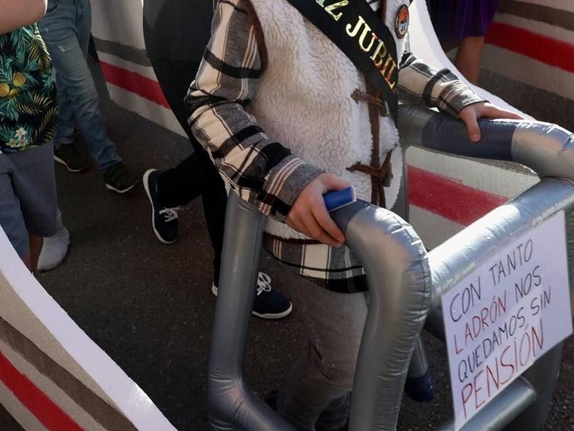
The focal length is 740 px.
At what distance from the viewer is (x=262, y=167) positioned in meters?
1.51

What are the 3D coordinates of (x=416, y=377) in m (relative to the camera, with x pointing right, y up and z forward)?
(0.38, -0.50, 2.54)

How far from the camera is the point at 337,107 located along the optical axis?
1.69m

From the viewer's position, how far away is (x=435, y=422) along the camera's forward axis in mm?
2625

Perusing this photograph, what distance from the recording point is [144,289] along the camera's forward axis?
3.28 m

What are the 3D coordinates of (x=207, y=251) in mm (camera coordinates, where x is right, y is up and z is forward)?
(-393, -168, 3572)

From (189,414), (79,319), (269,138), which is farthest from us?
(79,319)

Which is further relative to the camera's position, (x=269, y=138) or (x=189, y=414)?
(x=189, y=414)

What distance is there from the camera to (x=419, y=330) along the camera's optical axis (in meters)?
1.41

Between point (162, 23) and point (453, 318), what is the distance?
166 centimetres

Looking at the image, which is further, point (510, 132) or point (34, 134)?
point (34, 134)

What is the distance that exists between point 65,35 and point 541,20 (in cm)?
273

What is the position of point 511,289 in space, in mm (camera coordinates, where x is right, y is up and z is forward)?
(444, -143, 1682)

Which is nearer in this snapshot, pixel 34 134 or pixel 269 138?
pixel 269 138

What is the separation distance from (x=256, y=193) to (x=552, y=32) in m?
3.52

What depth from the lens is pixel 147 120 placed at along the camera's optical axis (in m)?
4.96

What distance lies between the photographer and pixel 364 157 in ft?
5.87

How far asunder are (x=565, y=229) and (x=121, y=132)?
3580mm

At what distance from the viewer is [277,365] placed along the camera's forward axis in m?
2.85

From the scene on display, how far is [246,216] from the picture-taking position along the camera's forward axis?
66.8 inches

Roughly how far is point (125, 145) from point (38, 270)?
1.50 metres

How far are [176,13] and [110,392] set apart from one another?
4.96 feet

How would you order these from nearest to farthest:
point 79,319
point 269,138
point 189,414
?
point 269,138, point 189,414, point 79,319
